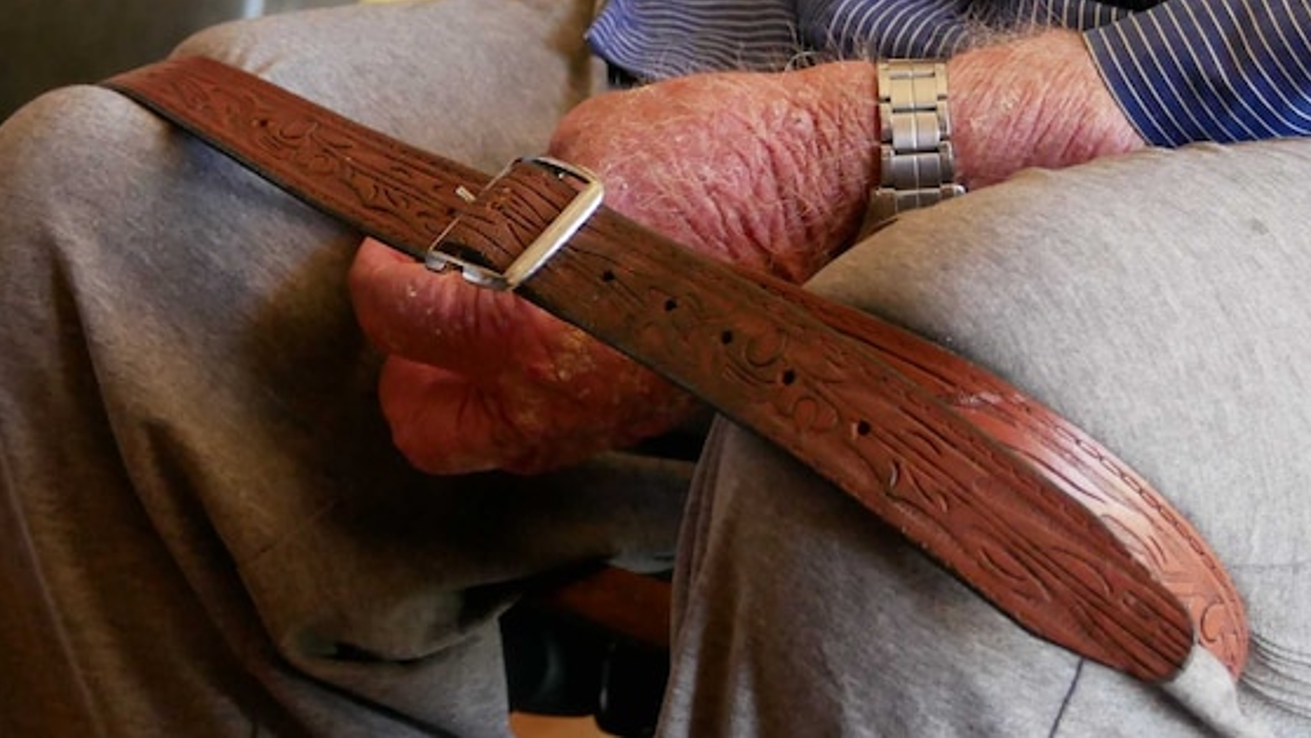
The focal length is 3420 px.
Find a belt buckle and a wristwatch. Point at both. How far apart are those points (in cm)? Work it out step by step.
Belt buckle: at (539, 243), depth ≈ 120.0 cm
Wristwatch: at (912, 139), depth ≈ 127.9 cm
Difference across the image ≈ 14.5 cm
Depth difference = 127.9 - 120.0 = 7.9 cm
Total distance = √(difference across the image² + depth difference²) = √(14.5² + 7.9²) = 16.5 cm
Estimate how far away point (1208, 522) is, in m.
1.111
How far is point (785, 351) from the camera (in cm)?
112.9
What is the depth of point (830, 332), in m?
1.128
